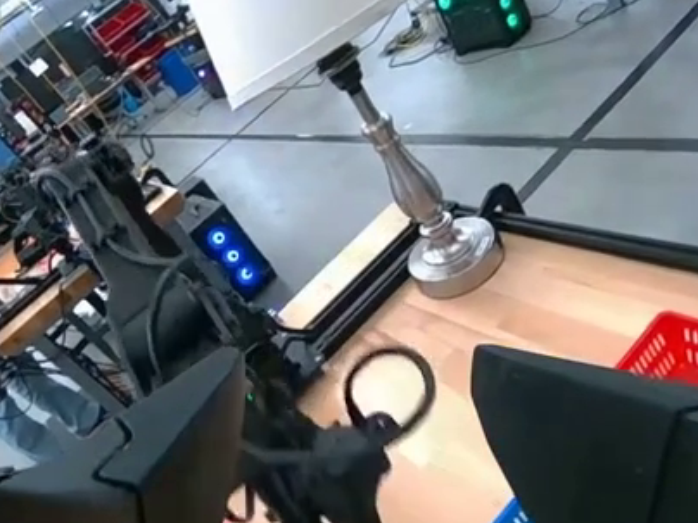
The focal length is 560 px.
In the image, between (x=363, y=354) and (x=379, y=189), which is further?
(x=379, y=189)

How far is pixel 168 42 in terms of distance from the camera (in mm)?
5269

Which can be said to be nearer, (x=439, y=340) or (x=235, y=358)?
(x=235, y=358)

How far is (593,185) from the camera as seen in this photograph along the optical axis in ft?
7.441

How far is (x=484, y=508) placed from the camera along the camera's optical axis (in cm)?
52.3

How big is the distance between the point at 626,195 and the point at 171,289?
207.7 cm

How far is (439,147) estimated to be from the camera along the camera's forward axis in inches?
125.02

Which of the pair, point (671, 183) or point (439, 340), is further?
point (671, 183)

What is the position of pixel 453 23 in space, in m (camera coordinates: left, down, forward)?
(-0.700, -1.610, 3.888)

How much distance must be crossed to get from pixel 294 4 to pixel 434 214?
327 millimetres

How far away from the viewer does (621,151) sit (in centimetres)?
234.1

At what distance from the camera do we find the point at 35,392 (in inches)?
74.82

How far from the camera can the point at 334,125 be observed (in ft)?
13.943

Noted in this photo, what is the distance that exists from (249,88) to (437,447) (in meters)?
0.433

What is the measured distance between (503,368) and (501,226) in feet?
2.450

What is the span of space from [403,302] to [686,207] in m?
1.545

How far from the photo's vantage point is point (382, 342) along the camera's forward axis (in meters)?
0.771

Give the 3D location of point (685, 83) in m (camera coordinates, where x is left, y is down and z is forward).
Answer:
(-1.406, -0.745, 2.461)

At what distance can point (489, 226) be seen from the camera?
788mm

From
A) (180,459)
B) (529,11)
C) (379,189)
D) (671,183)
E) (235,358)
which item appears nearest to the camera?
(180,459)

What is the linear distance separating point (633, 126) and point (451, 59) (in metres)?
1.943

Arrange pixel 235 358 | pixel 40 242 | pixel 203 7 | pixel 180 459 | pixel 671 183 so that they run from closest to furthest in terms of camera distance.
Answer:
pixel 180 459 < pixel 235 358 < pixel 203 7 < pixel 40 242 < pixel 671 183

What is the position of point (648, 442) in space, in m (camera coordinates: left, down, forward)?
(-0.034, 0.021, 0.065)
